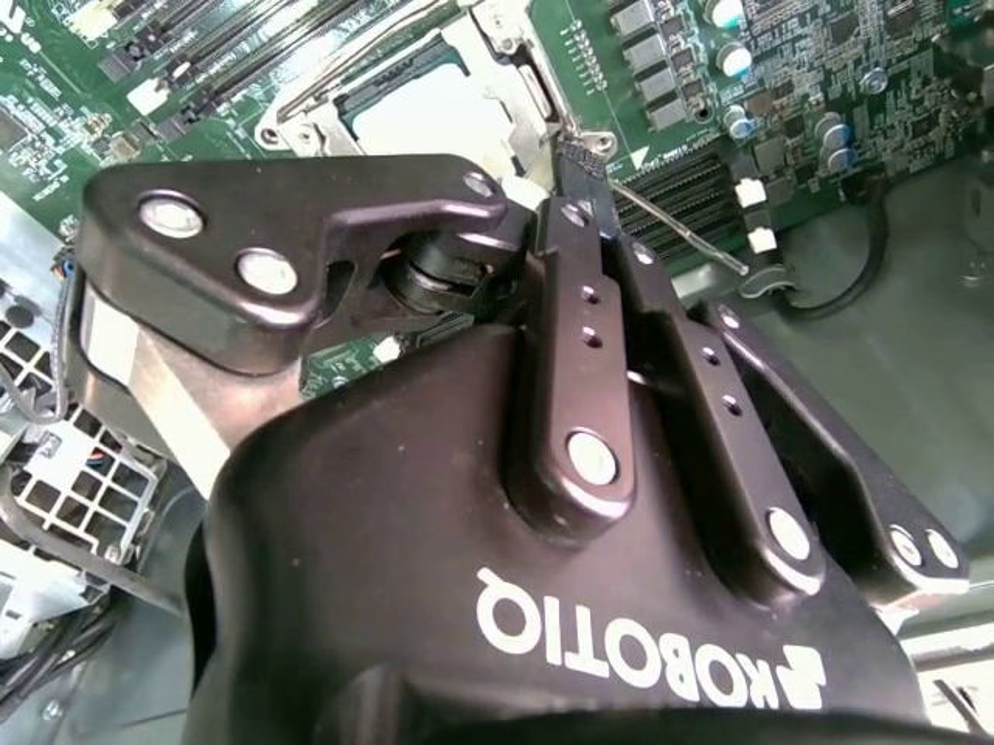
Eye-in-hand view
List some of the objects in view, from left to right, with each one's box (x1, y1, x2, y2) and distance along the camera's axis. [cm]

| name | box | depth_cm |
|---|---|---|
| black RAM slot | [99, 0, 222, 82] | 17.1 |
| black RAM slot | [157, 0, 360, 141] | 18.7 |
| black RAM slot | [162, 0, 297, 87] | 17.8 |
| green motherboard | [301, 338, 381, 399] | 26.7 |
| black RAM slot | [617, 149, 746, 261] | 21.1 |
| silver capacitor | [714, 42, 753, 78] | 17.8 |
| silver capacitor | [722, 106, 755, 140] | 19.4 |
| black cable | [772, 177, 890, 321] | 19.5 |
| silver capacitor | [814, 112, 851, 152] | 19.3 |
| silver capacitor | [825, 147, 857, 174] | 19.9 |

